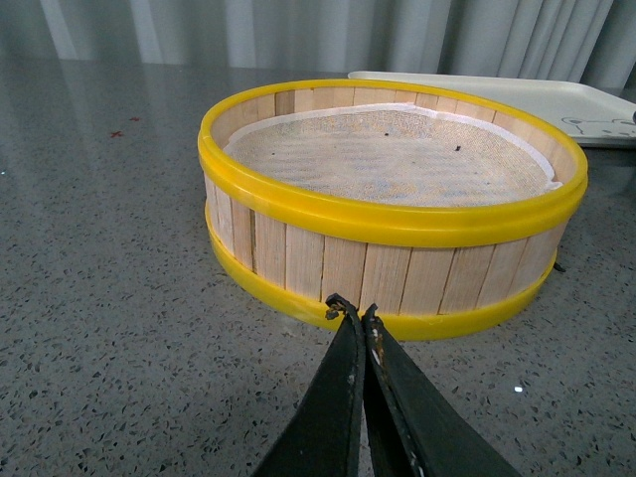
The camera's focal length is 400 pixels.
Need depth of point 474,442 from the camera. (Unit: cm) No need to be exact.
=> 6 centimetres
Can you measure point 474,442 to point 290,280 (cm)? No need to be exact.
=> 12 centimetres
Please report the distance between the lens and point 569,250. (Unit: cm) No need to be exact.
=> 25 centimetres
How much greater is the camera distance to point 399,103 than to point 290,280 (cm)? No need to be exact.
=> 15 centimetres
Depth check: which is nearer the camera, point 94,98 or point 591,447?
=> point 591,447
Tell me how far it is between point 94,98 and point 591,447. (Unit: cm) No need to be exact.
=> 56 centimetres
